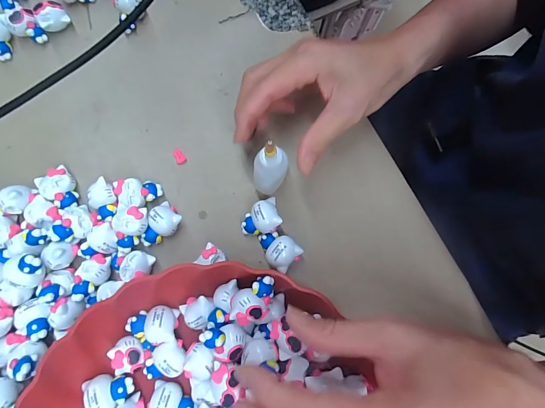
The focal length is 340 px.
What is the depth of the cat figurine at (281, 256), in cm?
26.7
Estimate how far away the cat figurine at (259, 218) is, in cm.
27.0
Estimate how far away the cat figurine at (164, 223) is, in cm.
26.7
